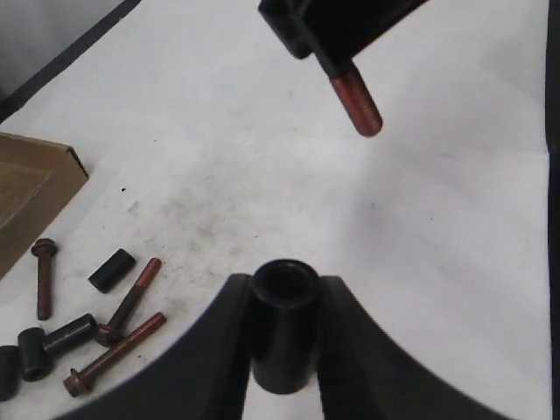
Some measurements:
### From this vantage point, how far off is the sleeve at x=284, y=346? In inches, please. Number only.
4.2

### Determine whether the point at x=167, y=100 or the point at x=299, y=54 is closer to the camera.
point at x=299, y=54

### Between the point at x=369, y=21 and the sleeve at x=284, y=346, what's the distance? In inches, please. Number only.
3.4

